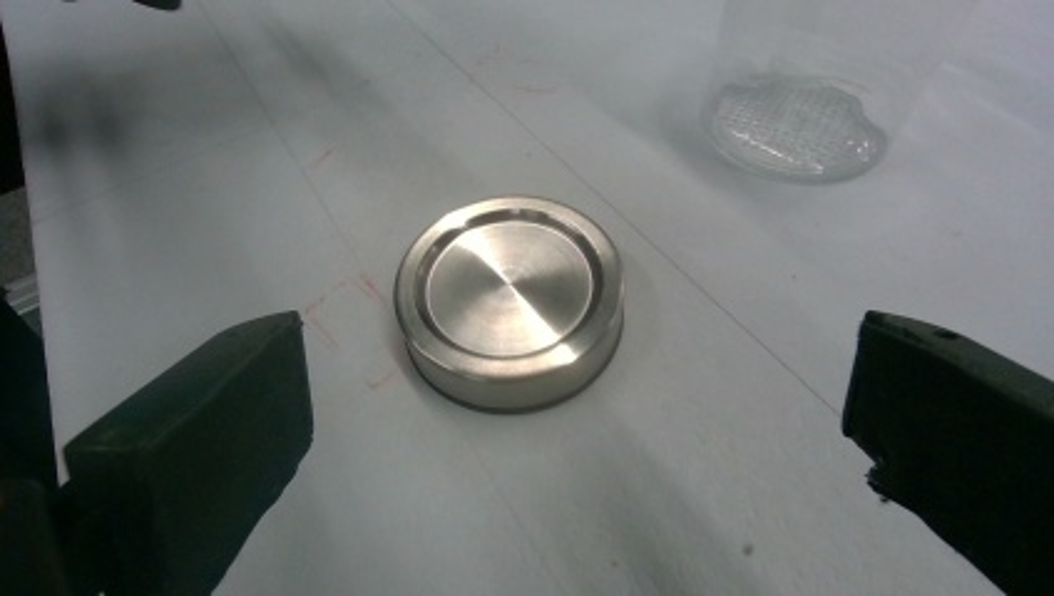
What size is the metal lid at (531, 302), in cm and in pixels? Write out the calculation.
Real span ≈ 6.8 cm
Endpoints: (396, 302), (620, 302)
Span in pixels = 620 - 396 = 224 px
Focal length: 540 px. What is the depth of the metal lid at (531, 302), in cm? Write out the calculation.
Depth = focal length × real span / span in pixels = 540 × 6.8 / 224 = 16.4 cm
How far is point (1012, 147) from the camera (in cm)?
21.3
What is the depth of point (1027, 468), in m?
0.060
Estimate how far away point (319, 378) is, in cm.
17.3
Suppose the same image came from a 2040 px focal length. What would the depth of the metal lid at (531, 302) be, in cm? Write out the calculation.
Depth = focal length × real span / span in pixels = 2040 × 6.8 / 224 = 61.9 cm
